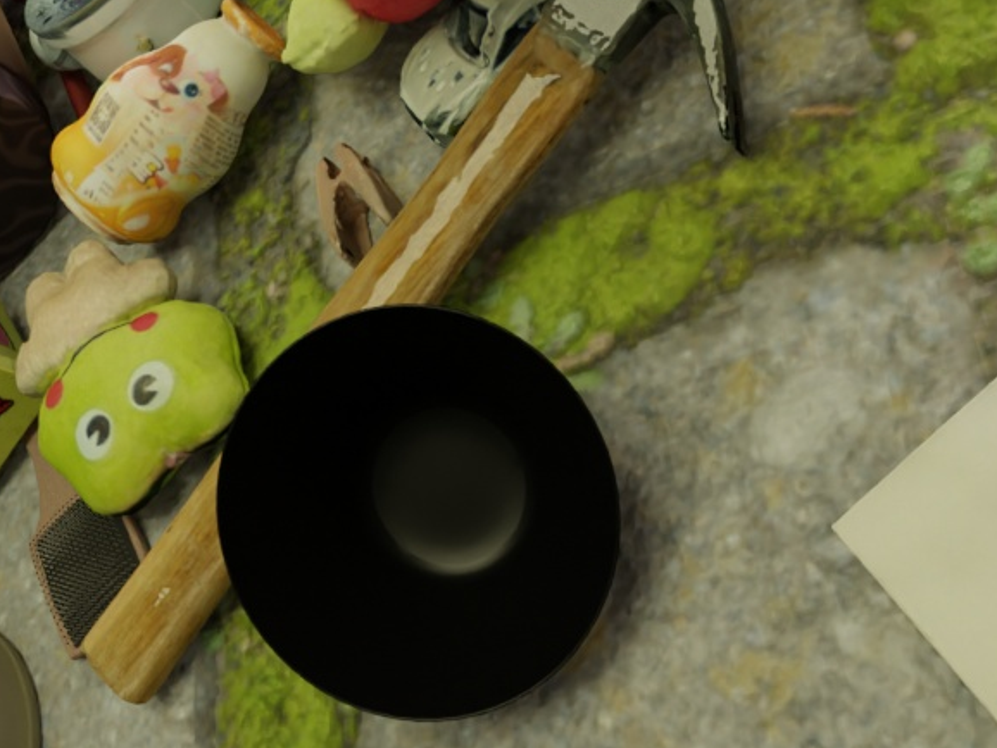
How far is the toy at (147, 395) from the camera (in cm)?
62.5
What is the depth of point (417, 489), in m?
0.470
